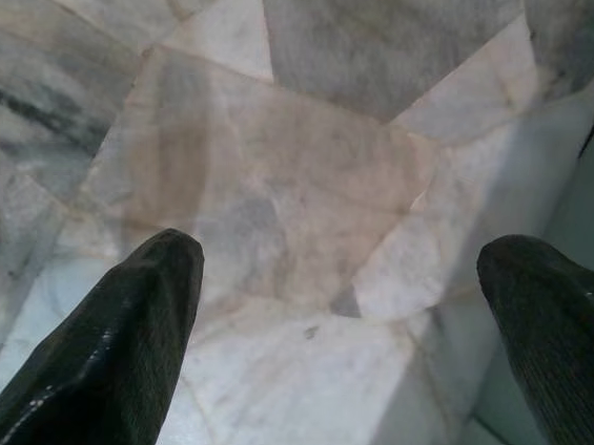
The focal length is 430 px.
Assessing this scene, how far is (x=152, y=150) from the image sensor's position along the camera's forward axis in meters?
0.630

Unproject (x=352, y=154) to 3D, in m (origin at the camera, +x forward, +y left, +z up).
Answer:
(0.694, -0.090, 0.110)

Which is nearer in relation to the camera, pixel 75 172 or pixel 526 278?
pixel 526 278

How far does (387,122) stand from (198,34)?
0.325m

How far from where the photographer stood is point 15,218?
59.3 centimetres

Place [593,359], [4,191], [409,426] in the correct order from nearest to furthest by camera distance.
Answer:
[593,359], [4,191], [409,426]

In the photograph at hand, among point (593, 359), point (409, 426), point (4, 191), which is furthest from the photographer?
point (409, 426)

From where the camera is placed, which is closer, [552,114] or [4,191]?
[4,191]

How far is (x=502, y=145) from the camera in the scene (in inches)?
30.61

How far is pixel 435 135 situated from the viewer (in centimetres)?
73.2

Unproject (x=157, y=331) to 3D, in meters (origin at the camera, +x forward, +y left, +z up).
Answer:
(0.073, 0.024, -0.018)

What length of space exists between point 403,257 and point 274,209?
0.763ft

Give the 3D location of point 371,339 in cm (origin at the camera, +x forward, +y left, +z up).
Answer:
(71.3, -12.4, -19.5)

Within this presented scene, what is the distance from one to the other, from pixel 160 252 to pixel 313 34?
2.200 ft

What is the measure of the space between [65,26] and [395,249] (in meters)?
0.593

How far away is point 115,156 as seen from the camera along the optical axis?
61.9cm

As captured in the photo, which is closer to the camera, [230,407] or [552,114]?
[230,407]

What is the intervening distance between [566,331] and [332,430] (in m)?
0.714

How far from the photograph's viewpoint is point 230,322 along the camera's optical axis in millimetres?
658

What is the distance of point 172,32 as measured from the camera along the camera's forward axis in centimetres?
63.6

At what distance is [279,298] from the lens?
674mm

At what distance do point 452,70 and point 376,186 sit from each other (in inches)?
9.82

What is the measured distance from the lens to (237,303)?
2.162ft
